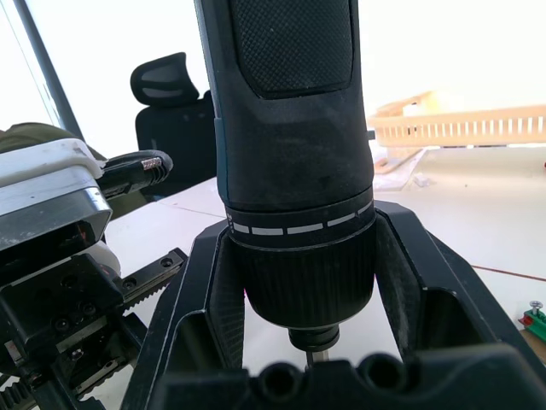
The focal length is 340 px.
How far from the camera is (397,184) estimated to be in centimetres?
45.0

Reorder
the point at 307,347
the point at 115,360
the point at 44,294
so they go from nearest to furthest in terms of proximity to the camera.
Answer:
the point at 307,347
the point at 44,294
the point at 115,360

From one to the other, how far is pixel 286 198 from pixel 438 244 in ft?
0.108

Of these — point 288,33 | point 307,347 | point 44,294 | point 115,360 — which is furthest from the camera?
point 115,360

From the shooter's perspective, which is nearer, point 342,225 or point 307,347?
point 342,225

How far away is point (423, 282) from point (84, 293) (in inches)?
5.05

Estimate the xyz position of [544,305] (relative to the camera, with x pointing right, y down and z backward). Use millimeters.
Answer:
(171, 64, -207)

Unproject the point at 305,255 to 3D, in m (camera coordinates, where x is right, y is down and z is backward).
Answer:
(0.007, 0.012, -0.074)

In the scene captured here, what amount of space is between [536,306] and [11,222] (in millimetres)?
260

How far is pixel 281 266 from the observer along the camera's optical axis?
7.6 cm

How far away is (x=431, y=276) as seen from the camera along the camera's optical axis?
6.1 cm

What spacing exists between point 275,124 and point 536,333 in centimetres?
19.9

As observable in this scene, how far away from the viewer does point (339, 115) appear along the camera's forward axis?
0.228 ft

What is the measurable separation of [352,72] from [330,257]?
0.040 meters

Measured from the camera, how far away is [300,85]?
66 millimetres

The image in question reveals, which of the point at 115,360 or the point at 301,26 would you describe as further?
the point at 115,360

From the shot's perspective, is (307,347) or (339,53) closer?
(339,53)

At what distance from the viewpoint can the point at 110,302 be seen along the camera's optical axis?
13.6cm

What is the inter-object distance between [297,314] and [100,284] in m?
0.096

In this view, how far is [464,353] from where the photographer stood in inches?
1.95

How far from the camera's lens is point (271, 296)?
0.081 meters

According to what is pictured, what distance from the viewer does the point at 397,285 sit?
70 millimetres

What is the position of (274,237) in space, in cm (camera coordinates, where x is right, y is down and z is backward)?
(0.0, 0.7, -7.4)
